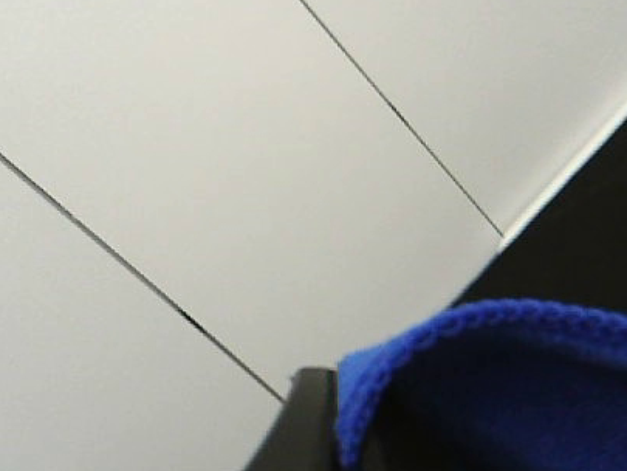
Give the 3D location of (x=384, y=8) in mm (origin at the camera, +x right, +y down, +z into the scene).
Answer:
(83, -264, 882)

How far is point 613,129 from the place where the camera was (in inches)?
40.73

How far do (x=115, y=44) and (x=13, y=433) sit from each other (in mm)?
428

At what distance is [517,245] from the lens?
3.317 feet

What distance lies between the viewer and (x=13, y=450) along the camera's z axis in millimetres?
849

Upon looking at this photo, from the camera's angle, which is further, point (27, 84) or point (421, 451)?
point (27, 84)

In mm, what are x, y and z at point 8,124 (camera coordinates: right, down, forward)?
(-301, -110, 769)

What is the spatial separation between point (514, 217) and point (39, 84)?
0.603m

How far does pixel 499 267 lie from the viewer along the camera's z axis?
1005 millimetres

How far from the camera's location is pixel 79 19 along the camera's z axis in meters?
0.769

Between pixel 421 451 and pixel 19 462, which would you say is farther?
pixel 19 462

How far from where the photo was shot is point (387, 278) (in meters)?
0.960

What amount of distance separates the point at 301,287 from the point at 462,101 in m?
0.306

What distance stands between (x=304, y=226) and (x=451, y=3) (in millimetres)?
320

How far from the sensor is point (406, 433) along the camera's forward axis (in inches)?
3.74

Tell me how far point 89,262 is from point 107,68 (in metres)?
0.205

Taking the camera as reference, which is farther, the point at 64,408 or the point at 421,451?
the point at 64,408

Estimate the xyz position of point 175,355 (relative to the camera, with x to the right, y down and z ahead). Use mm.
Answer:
(-157, 137, 884)

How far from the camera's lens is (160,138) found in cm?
82.3

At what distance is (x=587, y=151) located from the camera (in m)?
1.021

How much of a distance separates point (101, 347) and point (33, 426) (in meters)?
0.109
